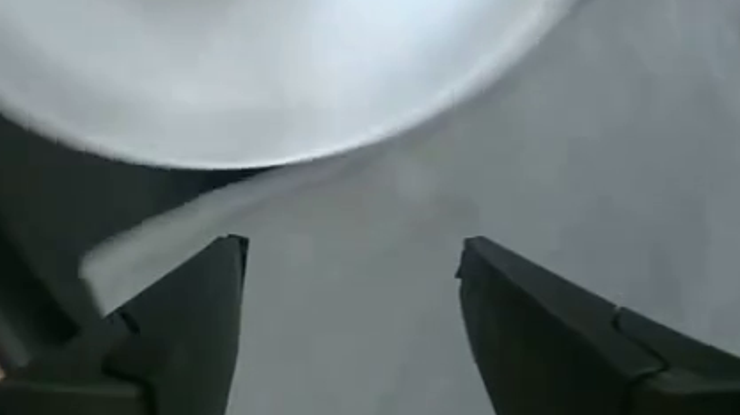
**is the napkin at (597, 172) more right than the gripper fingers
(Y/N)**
Y

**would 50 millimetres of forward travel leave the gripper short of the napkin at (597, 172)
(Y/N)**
Y

